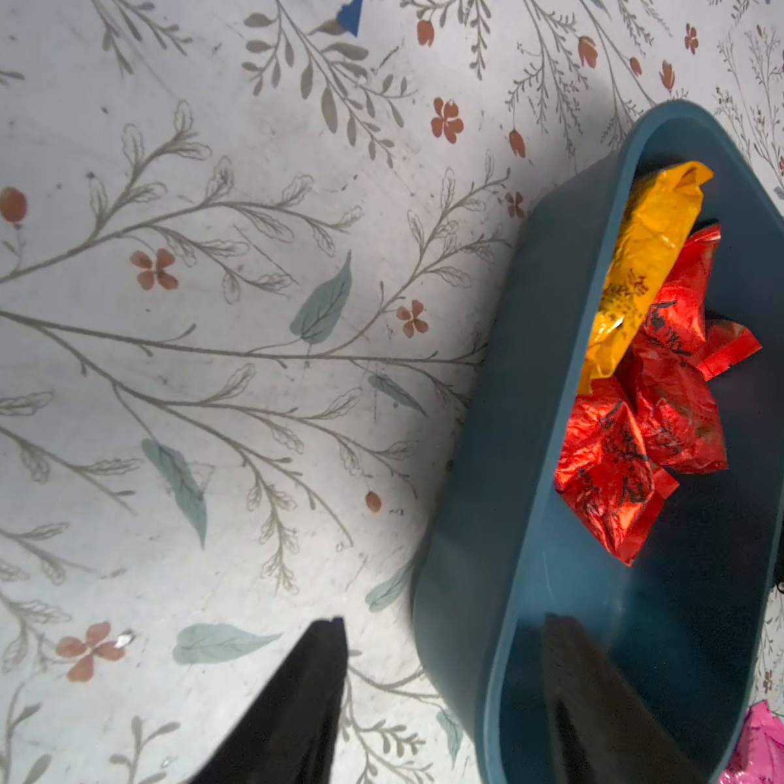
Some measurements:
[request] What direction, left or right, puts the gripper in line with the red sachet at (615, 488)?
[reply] Right
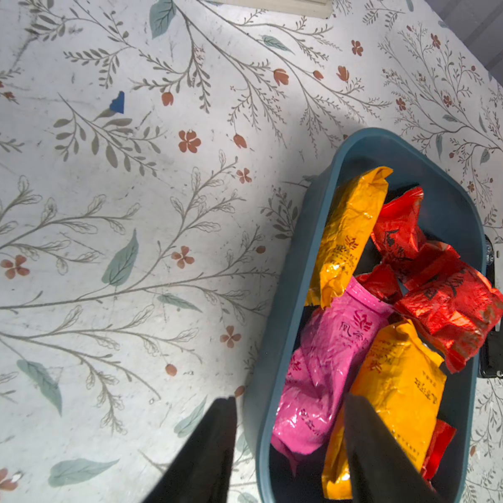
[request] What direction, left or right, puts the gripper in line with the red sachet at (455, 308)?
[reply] Right
